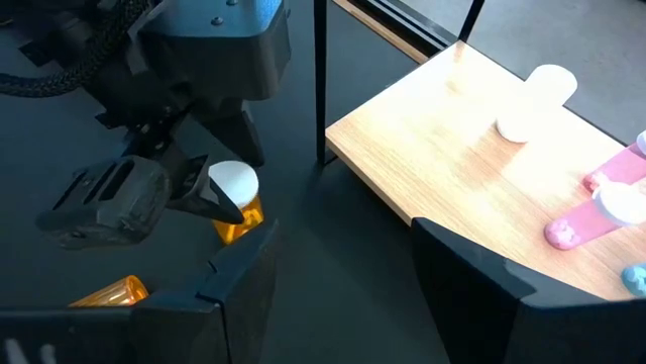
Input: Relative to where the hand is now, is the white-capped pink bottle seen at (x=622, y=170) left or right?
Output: Right
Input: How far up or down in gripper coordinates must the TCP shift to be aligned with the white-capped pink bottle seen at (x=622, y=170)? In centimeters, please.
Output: 2.2 cm down
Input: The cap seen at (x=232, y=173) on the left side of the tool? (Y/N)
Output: Y
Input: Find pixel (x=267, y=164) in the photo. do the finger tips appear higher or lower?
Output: Lower
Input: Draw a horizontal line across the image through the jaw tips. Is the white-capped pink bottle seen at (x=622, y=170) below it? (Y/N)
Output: N
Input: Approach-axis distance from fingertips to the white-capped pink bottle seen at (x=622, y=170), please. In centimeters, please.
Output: 13.2 cm
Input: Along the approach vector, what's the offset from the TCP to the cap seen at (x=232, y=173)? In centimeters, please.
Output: 13.7 cm
